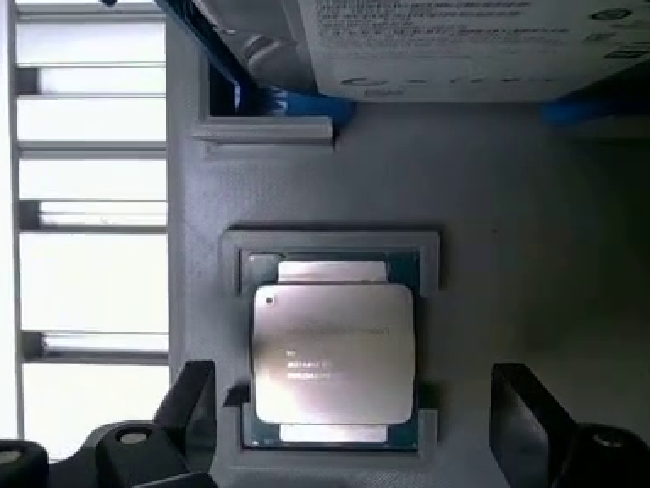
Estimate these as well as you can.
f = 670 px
**Question:** For this image, determine the depth of the cpu @ (334,351). Report lengths in inches.
**Answer:** 7.0in.

**Question:** Along the viewing direction, how far away is the surface at (554,9)? Report lengths in inches.
**Answer:** 3.3in.

**Question:** I'm checking: the surface at (29,127) further than 10in from the camera?
**Answer:** Nope.

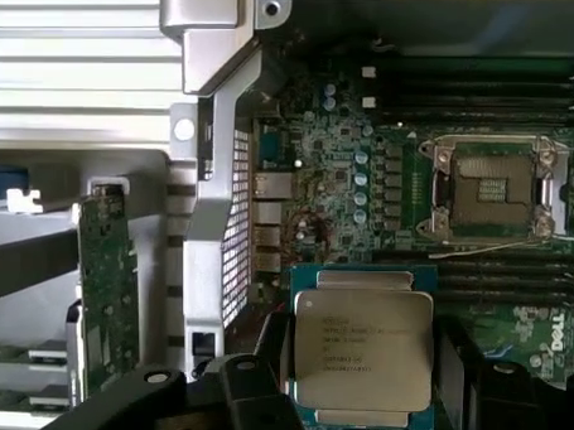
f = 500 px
**Question:** For this image, determine the depth of the surface at (399,174). Report lengths in inches.
**Answer:** 13.4in.

**Question:** Along the viewing direction, how far away is the surface at (448,27)? Report lengths in inches.
**Answer:** 10.1in.

**Question:** I'm checking: the socket @ (490,187) further than 7in from the camera?
**Answer:** Yep.

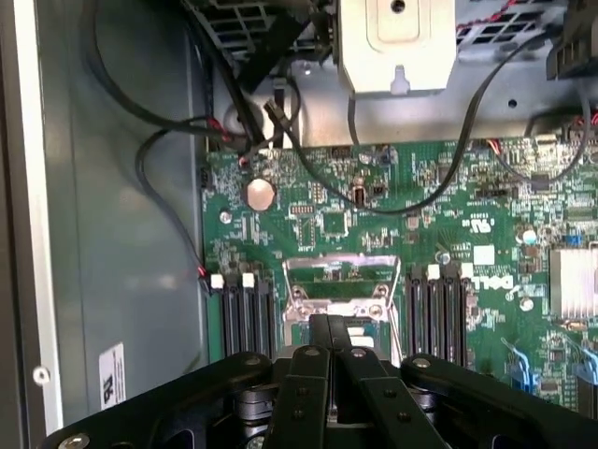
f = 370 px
**Question:** For this image, determine the depth of the socket @ (336,285). Report lengths in inches.
**Answer:** 9.6in.

**Question:** Along the viewing direction, how far away is the surface at (22,122)? Report lengths in inches.
**Answer:** 3.9in.

**Question:** I'm checking: the surface at (88,195) further than 10in from the camera?
**Answer:** Nope.

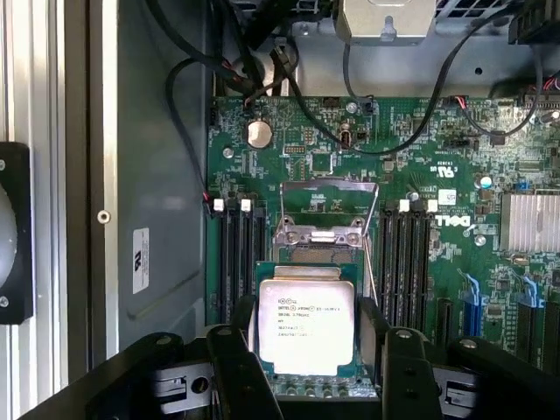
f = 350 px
**Question:** For this image, determine the depth of the cpu @ (302,325). Report lengths in inches.
**Answer:** 5.7in.

**Question:** Along the viewing direction, how far away is the surface at (174,14)? Report lengths in inches.
**Answer:** 7.9in.

**Question:** I'm checking: the surface at (473,76) further than 20in from the camera?
**Answer:** Nope.

